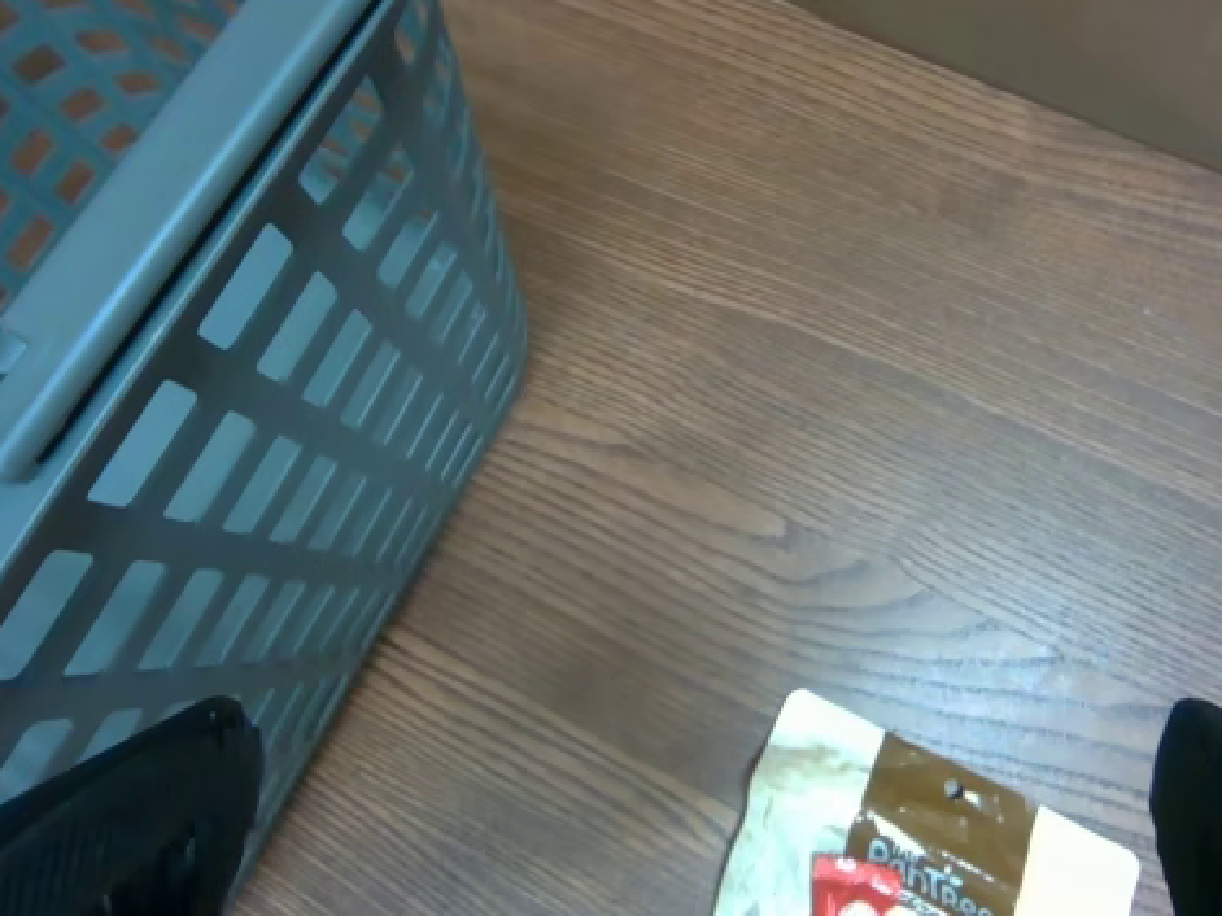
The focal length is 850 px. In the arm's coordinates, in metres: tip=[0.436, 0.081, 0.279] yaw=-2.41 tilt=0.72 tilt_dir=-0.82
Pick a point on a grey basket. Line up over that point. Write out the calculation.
Grey basket: at (177, 458)
Going straight down, the gripper lands at: (708, 700)
Error right in the picture ~ -0.102 m
Error up in the picture ~ 0.048 m
Picture right, in the arm's axes = (cos(yaw), sin(yaw)) = (cos(-2.41), sin(-2.41)) = (-0.744, -0.668)
Picture up, in the arm's axes = (-sin(yaw), cos(yaw)) = (0.668, -0.744)
Move = error right * picture right + error up * picture up = -0.102 * (-0.744, -0.668) + 0.048 * (0.668, -0.744) = (0.108, 0.032) m
New position = tip + move = (0.436, 0.081) + (0.108, 0.032) = (0.544, 0.113) m
Distance to move = sqrt(0.108**2 + 0.032**2) = 0.113 m
Lined up before moving (within 0.02 m)? 0.113 >= 0.02, so no
